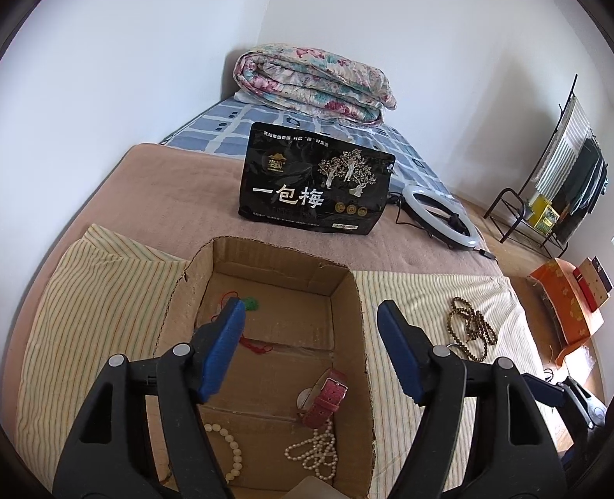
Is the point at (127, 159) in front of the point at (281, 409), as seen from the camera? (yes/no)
No
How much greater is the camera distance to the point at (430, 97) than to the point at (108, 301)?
103.5 centimeters
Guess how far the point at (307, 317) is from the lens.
27.5 centimeters
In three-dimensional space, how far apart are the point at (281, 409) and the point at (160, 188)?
38.5 centimeters
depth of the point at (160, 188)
35.7 centimeters
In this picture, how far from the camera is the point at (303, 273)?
27.9 centimeters
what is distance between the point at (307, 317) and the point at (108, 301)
24.1 centimeters
